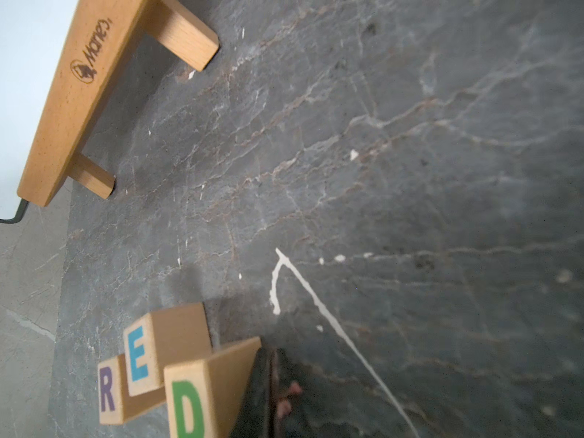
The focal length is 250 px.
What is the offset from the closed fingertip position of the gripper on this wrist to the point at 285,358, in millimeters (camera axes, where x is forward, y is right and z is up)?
(2, 4, -1)

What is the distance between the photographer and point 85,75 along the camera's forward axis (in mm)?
115

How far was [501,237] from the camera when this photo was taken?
65 millimetres

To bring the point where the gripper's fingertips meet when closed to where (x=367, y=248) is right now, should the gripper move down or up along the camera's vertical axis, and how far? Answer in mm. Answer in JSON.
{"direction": "up", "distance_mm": 42}

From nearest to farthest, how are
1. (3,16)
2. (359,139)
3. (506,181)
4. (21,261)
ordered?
(506,181), (359,139), (3,16), (21,261)

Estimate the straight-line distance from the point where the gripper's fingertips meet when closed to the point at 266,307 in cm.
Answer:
1.9

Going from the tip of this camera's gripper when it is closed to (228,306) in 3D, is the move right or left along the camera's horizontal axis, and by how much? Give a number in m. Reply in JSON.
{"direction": "left", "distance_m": 0.025}

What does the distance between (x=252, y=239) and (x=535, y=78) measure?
10.1cm

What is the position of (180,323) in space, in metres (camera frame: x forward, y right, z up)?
(0.114, -0.054, -0.047)

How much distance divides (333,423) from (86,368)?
0.26m

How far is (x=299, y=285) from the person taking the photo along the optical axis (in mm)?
97

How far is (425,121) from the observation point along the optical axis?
7.7cm

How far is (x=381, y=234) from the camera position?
3.21 inches

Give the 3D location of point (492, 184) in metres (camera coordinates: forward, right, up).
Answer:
(0.067, 0.051, 0.008)

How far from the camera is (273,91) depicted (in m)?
0.11

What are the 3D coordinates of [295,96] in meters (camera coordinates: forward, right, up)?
(0.105, 0.001, 0.049)

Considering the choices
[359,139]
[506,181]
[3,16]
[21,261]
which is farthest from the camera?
[21,261]

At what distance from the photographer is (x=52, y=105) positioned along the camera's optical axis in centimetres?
12.6

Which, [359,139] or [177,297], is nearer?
[359,139]

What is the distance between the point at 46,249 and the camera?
342mm

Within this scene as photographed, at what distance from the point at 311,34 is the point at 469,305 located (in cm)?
10.7

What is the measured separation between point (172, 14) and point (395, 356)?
0.552 ft

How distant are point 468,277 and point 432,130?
0.131 feet

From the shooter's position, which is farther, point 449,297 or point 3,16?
point 3,16

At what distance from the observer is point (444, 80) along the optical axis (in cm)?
7.5

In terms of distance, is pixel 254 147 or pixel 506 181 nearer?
pixel 506 181
